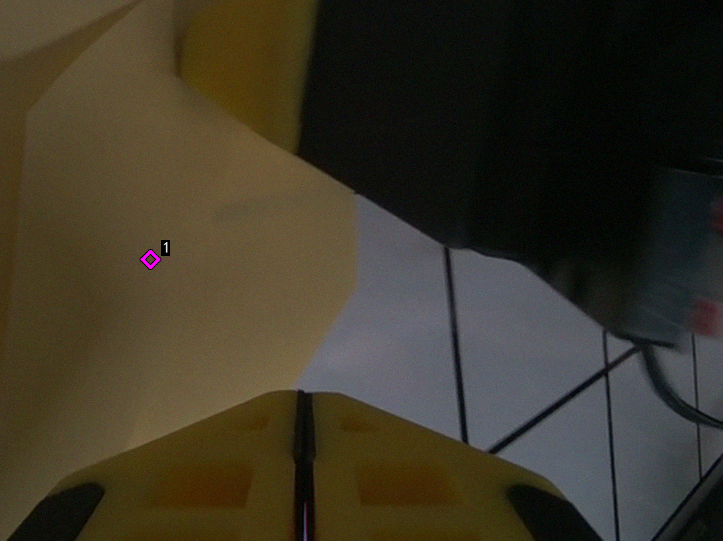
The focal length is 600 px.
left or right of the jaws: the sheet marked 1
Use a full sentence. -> The sheet marked 1 is positioned to the gripper's left.
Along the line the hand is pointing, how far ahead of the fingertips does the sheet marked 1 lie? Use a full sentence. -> Along the gripper's pointing direction, the sheet marked 1 lies ahead of the fingertips by 4 cm.
